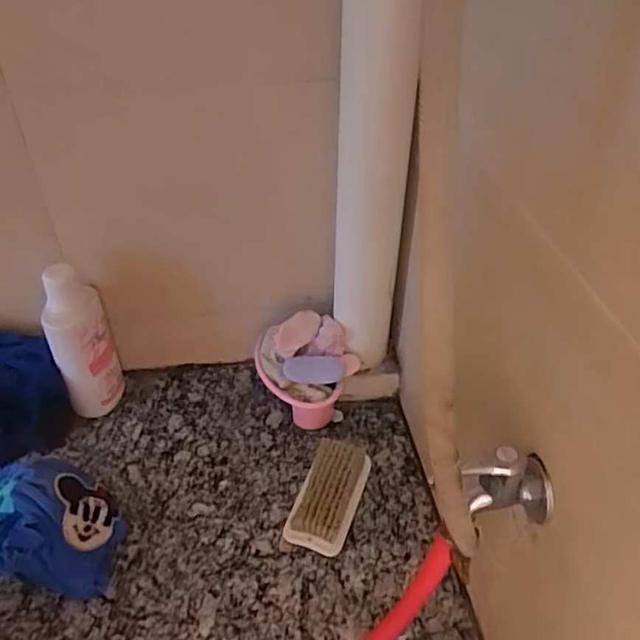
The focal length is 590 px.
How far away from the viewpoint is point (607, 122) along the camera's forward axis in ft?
1.168

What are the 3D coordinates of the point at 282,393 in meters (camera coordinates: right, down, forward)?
(-0.047, 0.092, 0.734)

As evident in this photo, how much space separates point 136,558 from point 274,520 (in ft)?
0.502

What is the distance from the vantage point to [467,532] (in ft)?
1.323

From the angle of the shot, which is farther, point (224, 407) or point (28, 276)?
point (224, 407)

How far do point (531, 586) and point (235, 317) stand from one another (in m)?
0.494

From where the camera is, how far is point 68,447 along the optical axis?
742 mm

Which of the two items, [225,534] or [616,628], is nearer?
[616,628]

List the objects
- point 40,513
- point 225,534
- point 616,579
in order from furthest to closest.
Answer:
point 225,534 → point 40,513 → point 616,579

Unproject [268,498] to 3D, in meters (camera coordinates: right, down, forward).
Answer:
(-0.061, 0.211, 0.693)

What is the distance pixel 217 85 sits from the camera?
63.3 cm

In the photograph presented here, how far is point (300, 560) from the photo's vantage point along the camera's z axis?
0.636m

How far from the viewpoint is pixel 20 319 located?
0.712 m

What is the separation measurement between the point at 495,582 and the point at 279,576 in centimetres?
22.4

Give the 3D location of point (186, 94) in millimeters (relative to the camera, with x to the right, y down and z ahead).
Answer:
(-147, -248, 648)

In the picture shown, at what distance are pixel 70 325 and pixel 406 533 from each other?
1.484 ft

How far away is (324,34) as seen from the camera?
54.5 centimetres

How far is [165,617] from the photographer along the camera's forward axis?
1.924 ft

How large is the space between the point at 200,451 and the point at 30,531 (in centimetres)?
21.9

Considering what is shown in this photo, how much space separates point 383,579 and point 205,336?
0.387 metres

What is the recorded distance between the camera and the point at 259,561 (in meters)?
0.634

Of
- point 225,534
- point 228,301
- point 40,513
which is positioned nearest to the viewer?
point 40,513

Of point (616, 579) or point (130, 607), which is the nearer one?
point (616, 579)
